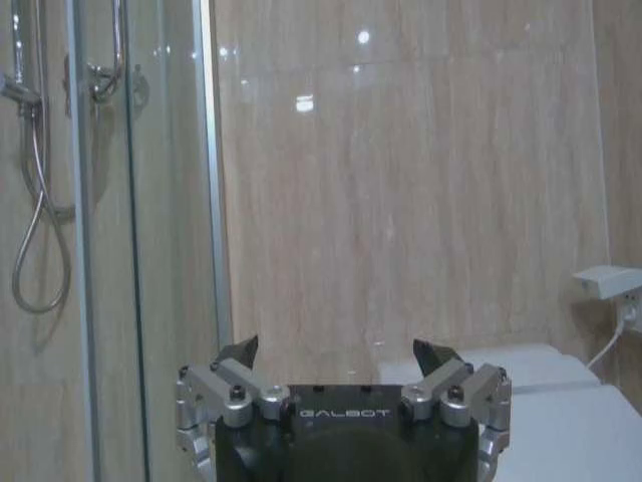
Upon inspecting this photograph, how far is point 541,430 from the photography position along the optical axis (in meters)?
0.51

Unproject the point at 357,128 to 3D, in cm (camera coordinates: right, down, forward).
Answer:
(9.6, -23.0, 87.8)

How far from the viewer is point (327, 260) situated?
84.0cm

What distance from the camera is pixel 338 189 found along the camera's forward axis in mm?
860

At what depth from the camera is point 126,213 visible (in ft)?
1.54

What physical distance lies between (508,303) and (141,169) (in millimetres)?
891

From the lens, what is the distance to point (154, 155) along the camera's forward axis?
0.57 metres

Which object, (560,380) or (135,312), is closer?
(135,312)

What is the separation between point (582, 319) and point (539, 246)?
0.625ft

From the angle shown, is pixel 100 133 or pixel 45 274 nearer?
pixel 100 133

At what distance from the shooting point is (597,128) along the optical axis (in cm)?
90.3

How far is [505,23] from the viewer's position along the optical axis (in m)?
0.91

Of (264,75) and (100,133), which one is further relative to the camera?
(264,75)

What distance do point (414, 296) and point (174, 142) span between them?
0.63 metres

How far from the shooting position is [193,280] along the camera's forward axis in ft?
2.27

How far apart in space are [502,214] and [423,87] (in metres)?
0.34

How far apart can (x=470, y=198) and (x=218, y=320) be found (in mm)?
692

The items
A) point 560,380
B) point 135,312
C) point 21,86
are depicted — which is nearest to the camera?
point 135,312

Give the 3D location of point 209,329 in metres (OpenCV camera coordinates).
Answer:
(-0.249, 0.144, 0.723)

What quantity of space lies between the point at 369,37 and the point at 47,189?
882 millimetres

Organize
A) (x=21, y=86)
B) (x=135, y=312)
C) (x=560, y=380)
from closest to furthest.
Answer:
(x=135, y=312) < (x=560, y=380) < (x=21, y=86)

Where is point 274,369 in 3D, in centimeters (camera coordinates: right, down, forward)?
(-11.6, 23.2, 80.3)

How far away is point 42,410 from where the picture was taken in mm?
786
